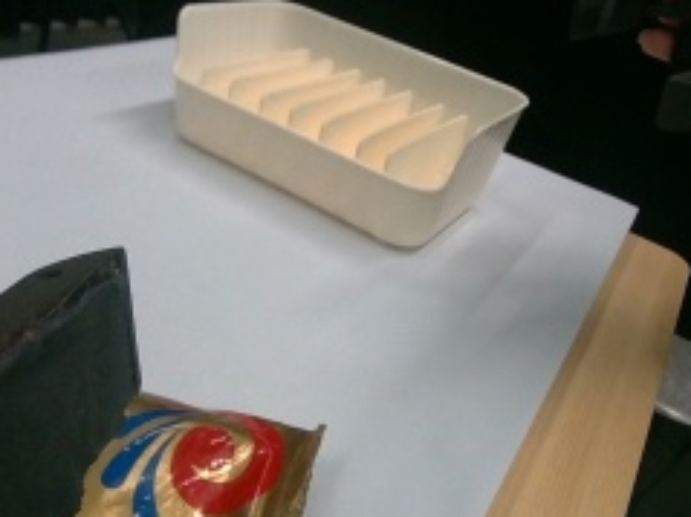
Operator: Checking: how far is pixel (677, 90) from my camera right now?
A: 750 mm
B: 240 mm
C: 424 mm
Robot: B
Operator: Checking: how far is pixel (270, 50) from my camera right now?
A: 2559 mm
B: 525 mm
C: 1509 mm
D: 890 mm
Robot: B
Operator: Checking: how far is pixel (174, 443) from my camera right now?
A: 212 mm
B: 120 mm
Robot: A
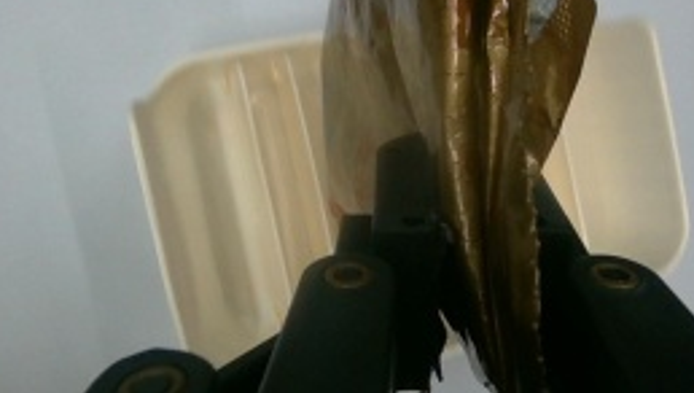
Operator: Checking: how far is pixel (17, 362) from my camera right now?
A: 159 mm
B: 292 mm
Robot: B
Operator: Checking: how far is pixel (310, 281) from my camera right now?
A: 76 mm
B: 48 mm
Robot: A
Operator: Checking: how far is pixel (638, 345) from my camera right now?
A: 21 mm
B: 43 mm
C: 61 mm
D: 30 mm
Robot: C
